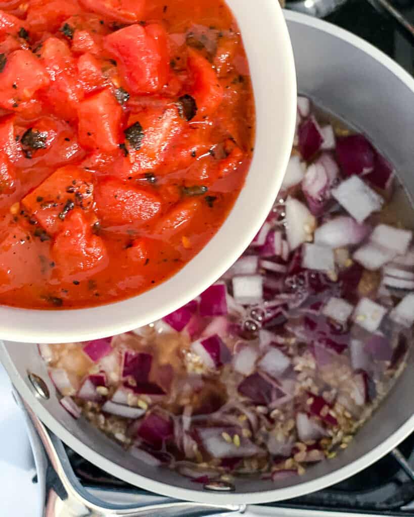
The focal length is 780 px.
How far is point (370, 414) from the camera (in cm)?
37.0
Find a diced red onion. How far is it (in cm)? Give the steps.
Position in the image: (225, 446)
Opposite edges: (197, 434), (260, 452)
Span in the image = sqrt((260 - 197)**2 + (452 - 434)**2) = 66 px
True span ~ 3.1 cm
Distance from the camera = focal length * true span / span in the image = 780 * 3.1 / 66 = 36.6 cm
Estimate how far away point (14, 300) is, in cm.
27.6
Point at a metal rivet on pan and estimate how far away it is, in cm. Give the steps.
Position in the image: (219, 486)
Opposite edges: (203, 486), (234, 487)
Span in the image = sqrt((234 - 203)**2 + (487 - 486)**2) = 31 px
True span ~ 1.4 cm
Distance from the camera = focal length * true span / span in the image = 780 * 1.4 / 31 = 35.2 cm
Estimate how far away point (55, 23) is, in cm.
27.6
